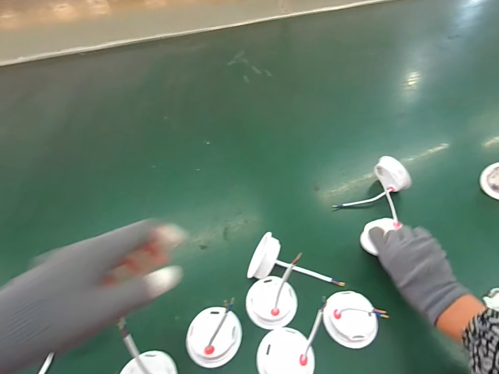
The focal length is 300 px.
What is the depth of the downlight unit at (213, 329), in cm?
40.4
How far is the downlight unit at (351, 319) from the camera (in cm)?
41.5
